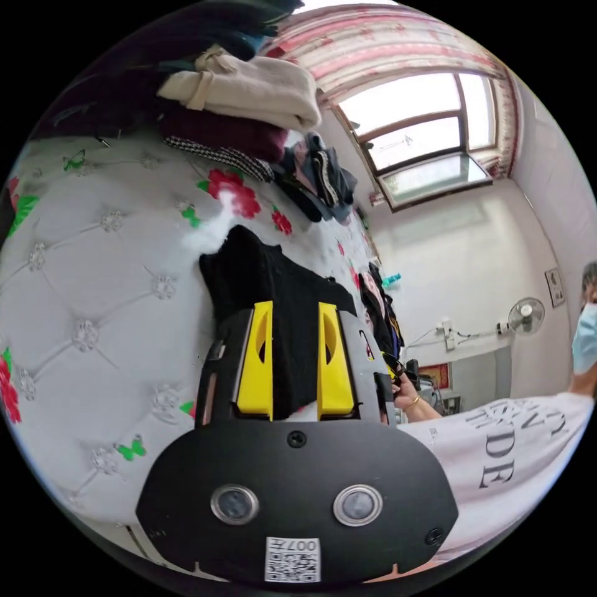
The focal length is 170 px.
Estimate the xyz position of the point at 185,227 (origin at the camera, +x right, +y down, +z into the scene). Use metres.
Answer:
(-0.187, -0.122, 0.231)

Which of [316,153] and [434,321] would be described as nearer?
[316,153]

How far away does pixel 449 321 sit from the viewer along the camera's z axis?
4.969 ft

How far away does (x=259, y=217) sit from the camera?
0.395 meters

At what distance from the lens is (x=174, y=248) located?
0.696 feet

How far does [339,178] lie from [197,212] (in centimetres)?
43.8

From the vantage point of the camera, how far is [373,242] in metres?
2.161

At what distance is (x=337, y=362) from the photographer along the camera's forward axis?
80 mm

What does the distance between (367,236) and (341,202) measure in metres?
1.784

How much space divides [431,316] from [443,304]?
0.202 metres

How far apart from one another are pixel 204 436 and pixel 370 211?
2.679 m

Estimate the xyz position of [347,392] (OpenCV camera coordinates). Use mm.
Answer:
(20, 38, 67)

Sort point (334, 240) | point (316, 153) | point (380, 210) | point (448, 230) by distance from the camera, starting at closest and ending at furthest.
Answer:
point (316, 153), point (334, 240), point (448, 230), point (380, 210)

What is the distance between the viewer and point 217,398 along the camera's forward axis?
6.1cm

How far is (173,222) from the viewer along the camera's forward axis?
0.701 feet

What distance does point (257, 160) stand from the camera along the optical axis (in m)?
0.329

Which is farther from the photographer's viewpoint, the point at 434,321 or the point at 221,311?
the point at 434,321

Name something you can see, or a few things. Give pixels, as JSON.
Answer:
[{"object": "white T-shirt", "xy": [504, 448]}, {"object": "white quilted bedcover", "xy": [93, 280]}, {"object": "black garment", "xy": [273, 291]}, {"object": "window", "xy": [429, 142]}]
